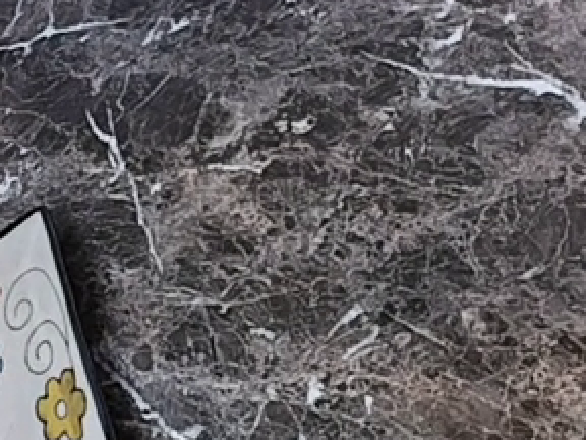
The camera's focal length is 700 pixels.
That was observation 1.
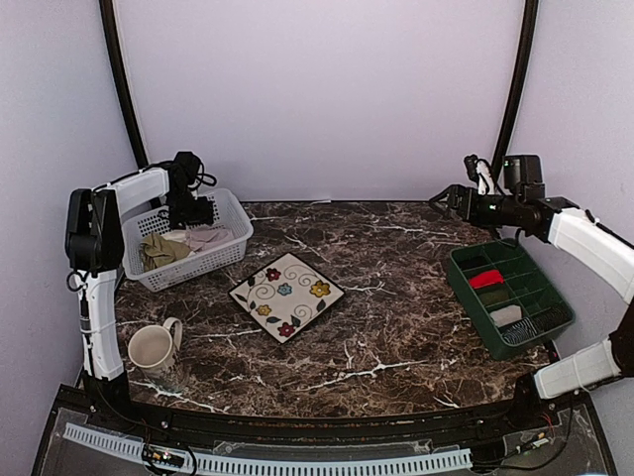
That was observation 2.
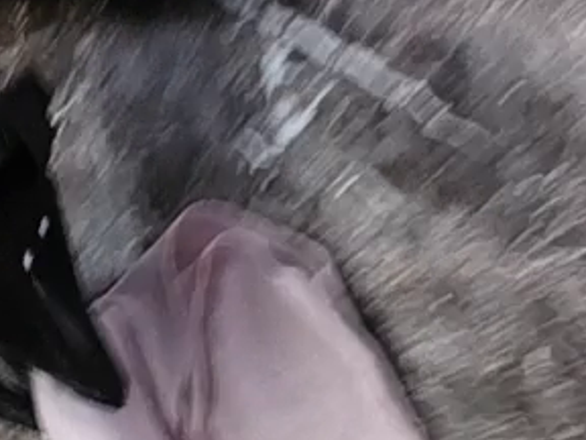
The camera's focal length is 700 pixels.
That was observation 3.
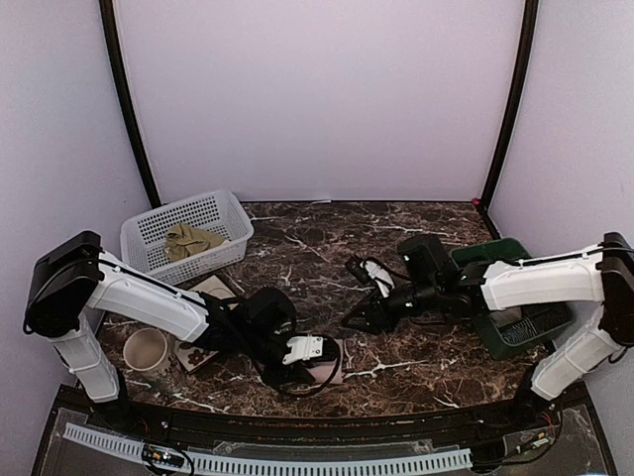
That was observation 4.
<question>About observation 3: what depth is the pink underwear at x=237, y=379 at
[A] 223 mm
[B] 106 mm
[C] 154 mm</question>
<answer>A</answer>
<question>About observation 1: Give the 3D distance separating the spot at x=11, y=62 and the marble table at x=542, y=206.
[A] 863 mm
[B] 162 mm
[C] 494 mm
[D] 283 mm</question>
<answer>C</answer>
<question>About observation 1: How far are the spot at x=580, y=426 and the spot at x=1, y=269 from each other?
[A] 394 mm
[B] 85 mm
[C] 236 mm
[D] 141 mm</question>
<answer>A</answer>
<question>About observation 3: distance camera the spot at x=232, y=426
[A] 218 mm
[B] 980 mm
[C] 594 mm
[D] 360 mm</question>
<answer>A</answer>
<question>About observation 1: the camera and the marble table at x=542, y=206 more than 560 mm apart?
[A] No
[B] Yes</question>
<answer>A</answer>
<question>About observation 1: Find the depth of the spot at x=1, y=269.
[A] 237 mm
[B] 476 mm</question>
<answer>B</answer>
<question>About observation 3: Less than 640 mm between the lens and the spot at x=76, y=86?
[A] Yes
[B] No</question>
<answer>A</answer>
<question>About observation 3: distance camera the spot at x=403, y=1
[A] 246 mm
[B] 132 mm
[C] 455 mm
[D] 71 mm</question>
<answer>A</answer>
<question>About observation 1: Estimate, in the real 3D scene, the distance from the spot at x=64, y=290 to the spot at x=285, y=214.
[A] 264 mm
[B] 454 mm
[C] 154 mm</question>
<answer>C</answer>
